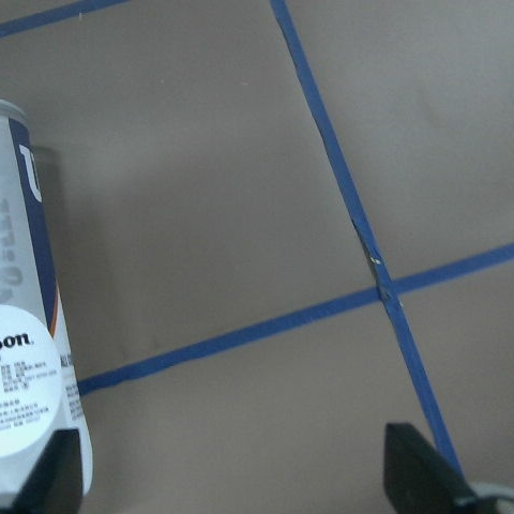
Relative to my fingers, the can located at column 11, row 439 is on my left.
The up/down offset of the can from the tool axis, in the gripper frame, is 3 centimetres down.
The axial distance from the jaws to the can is 6 centimetres.
